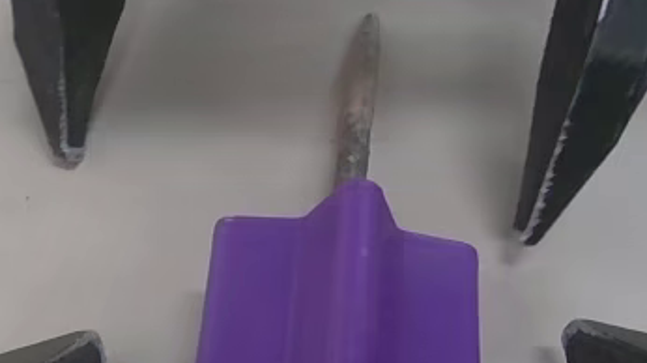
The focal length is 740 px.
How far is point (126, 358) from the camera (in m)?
0.102
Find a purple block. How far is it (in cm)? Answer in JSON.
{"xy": [337, 341], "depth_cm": 7.4}
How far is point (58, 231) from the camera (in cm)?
11.1
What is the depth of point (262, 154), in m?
0.121
